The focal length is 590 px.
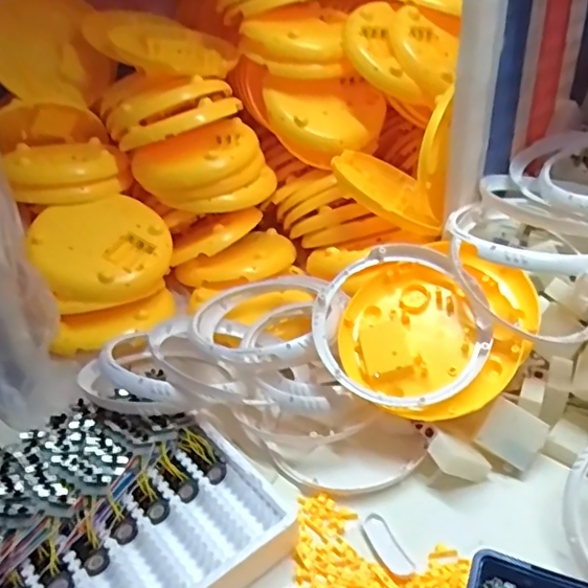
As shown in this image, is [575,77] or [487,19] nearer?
[487,19]

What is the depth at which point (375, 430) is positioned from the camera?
25.26 inches

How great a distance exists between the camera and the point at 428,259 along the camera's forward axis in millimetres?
667

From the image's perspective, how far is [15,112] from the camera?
2.704ft

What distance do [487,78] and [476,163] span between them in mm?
95

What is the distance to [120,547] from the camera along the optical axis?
1.731ft

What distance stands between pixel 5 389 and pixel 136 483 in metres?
0.26

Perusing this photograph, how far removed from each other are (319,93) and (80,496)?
624 millimetres

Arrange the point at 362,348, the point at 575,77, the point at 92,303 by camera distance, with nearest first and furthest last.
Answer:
the point at 362,348 → the point at 92,303 → the point at 575,77

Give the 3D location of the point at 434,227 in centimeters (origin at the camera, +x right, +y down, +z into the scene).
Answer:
(17.5, -8.3, 73.4)

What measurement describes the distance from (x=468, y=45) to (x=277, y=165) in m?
0.40

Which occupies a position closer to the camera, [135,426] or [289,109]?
[135,426]

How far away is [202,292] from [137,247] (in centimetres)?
10.9

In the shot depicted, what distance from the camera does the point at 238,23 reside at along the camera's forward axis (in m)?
0.88

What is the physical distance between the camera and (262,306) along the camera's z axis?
2.609 ft

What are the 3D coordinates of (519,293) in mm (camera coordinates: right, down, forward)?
(249, -1, 652)

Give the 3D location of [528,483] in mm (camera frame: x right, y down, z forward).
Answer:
(228, 184, 573)

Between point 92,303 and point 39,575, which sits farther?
point 92,303

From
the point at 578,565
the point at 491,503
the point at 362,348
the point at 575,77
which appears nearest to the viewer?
the point at 578,565

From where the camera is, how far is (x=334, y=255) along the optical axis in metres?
0.79

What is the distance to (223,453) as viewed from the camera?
23.52 inches

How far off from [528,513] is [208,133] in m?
0.62

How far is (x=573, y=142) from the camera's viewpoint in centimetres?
78.5
